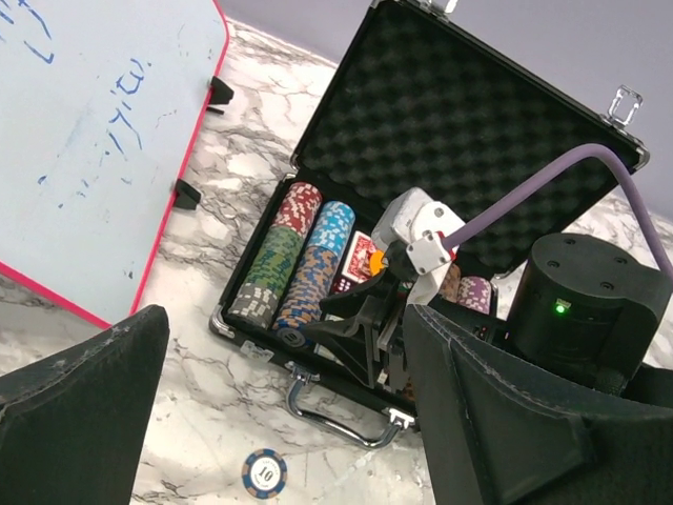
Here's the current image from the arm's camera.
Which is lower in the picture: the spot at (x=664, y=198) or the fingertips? The fingertips.
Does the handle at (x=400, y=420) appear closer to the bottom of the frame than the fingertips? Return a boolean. True.
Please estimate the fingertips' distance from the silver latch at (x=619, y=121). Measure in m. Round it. Approximately 0.42 m.
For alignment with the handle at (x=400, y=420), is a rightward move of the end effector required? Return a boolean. True
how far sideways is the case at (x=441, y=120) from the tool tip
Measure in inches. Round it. 6 in right.
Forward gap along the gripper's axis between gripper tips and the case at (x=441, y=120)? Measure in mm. Approximately 317 mm.
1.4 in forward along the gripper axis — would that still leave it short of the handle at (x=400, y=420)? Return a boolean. True
